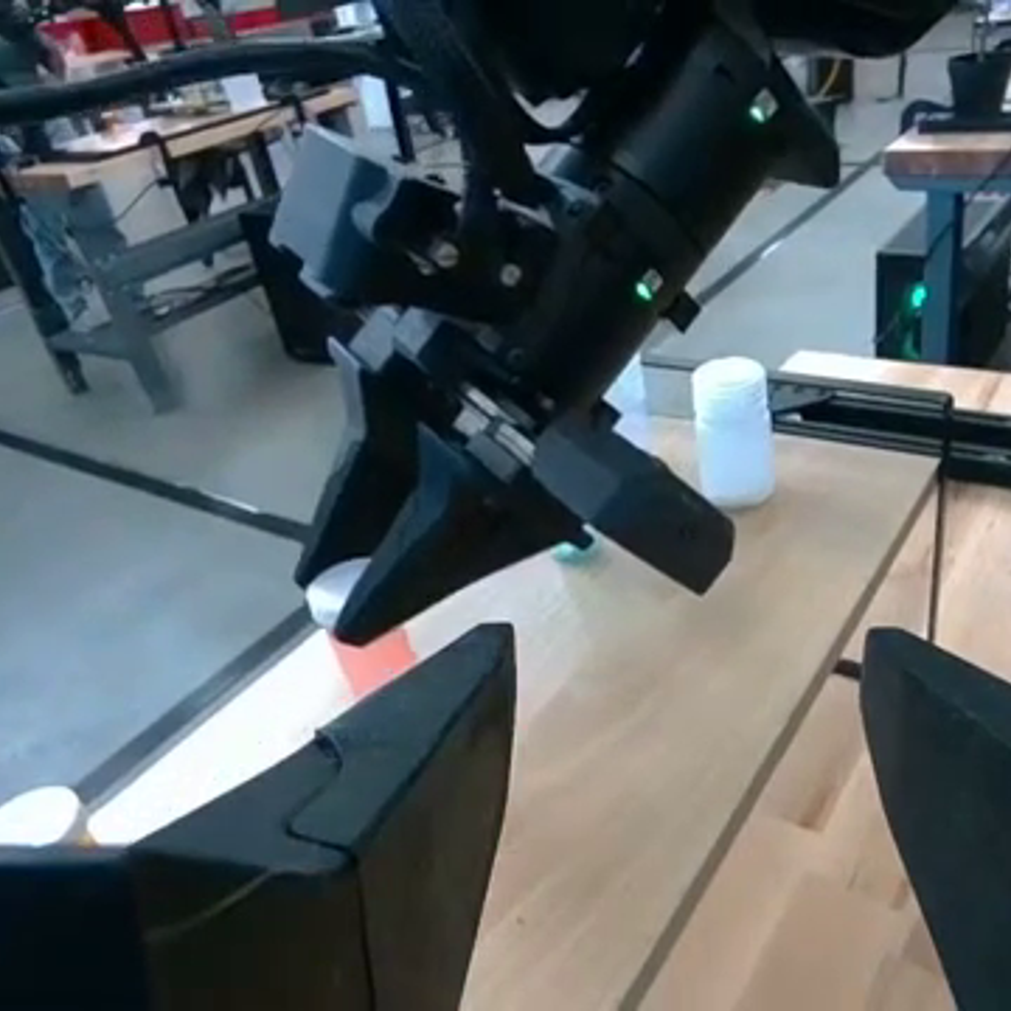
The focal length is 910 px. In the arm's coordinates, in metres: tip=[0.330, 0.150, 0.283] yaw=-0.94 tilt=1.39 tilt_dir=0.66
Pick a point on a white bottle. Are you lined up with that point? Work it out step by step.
White bottle: at (734, 425)
Spot straight below the gripper: below the picture
Gap right in the picture ≈ 0.022 m
Gap up in the picture ≈ 0.285 m
Picture right, in the arm's axes = (cos(yaw), sin(yaw)) = (cos(-0.94), sin(-0.94)) = (0.590, -0.808)
Picture up, in the arm's axes = (-sin(yaw), cos(yaw)) = (0.808, 0.590)
Move = gap right * picture right + gap up * picture up = 0.022 * (0.590, -0.808) + 0.285 * (0.808, 0.590) = (0.243, 0.150) m
Target = tip + move = (0.330, 0.150) + (0.243, 0.150) = (0.573, 0.300) m
Distance to move = sqrt(0.243^2 + 0.150^2) = 0.286 m
Lined up (within 0.02 m)? 0.286 >= 0.02, so no
